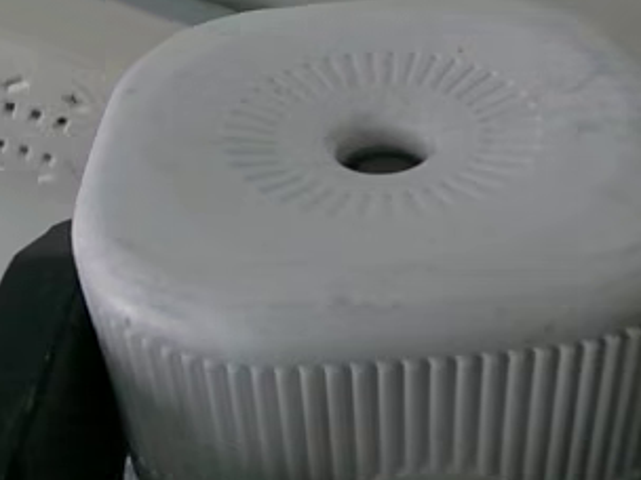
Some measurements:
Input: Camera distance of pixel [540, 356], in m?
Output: 0.063
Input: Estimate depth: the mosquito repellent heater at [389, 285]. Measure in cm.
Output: 6.2
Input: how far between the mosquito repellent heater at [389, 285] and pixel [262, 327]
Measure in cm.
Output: 1.0
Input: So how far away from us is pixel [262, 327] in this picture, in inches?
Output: 2.4
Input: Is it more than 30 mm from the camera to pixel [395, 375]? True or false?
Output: True.
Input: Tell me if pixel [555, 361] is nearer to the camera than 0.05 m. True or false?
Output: False.
